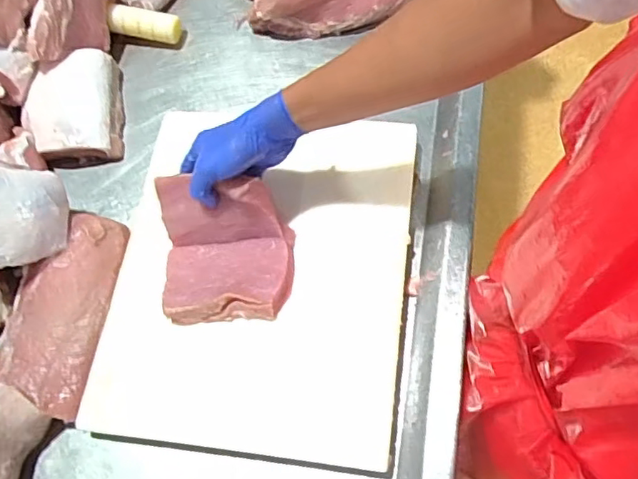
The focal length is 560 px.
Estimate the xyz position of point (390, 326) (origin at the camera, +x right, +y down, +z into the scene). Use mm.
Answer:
(72, 88, 568)

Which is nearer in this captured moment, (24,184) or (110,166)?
(24,184)

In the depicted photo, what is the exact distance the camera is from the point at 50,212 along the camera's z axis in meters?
0.590

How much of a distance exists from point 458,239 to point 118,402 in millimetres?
382

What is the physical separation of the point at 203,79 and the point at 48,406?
17.08 inches

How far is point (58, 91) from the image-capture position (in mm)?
690

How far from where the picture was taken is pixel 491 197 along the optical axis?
1.477m

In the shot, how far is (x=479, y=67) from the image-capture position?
0.425m

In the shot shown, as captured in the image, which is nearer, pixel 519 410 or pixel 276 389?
pixel 519 410

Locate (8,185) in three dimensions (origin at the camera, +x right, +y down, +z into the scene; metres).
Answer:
(-0.317, -0.055, 0.574)

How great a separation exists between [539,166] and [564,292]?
131.3 cm

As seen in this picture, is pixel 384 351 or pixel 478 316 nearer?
pixel 478 316

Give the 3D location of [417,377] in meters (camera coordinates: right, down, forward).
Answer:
(0.097, 0.135, 0.554)

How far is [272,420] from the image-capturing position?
54.5cm

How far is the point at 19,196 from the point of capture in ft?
1.891

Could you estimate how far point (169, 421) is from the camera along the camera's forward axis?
546 mm

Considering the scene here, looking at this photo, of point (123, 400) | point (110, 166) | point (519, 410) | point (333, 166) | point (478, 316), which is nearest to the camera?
point (519, 410)

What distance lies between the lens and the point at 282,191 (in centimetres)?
61.8

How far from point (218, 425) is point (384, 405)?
0.161m

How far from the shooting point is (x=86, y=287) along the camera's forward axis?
59.4cm

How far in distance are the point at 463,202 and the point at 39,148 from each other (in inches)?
19.62

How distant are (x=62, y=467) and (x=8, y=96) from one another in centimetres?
43.7

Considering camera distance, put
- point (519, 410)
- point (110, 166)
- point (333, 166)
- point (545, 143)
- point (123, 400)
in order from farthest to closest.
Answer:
point (545, 143)
point (110, 166)
point (333, 166)
point (123, 400)
point (519, 410)
